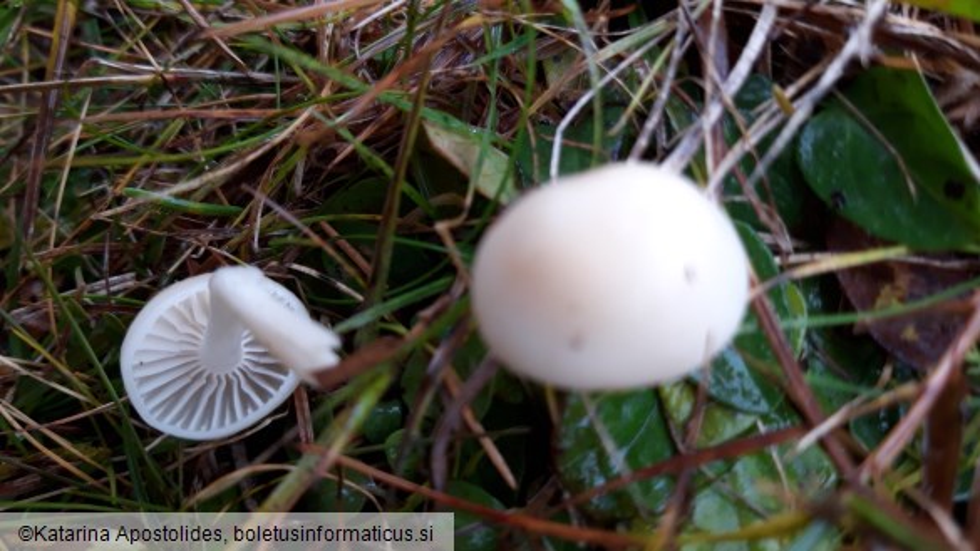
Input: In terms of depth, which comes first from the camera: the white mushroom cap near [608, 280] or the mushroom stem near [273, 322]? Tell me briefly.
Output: the white mushroom cap
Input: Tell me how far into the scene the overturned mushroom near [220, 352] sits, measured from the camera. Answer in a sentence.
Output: Its depth is about 0.165 metres.
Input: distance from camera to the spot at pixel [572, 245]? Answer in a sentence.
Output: It's 0.118 metres away.
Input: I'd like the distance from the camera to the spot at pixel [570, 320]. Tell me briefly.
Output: Approximately 0.117 metres.
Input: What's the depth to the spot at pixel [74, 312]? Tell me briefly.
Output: Close to 0.183 metres.
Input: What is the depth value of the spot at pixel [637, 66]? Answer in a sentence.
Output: The camera is 0.168 metres from the spot at pixel [637, 66].
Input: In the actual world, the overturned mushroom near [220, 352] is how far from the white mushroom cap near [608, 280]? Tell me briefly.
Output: Roughly 0.066 metres.
